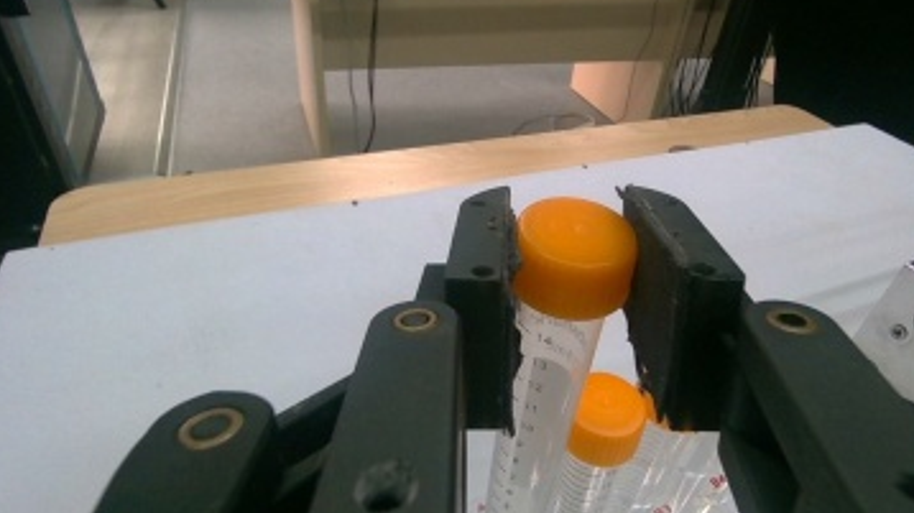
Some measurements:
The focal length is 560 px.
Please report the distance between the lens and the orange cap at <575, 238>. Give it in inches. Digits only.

4.0

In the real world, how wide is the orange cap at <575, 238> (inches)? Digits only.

0.8

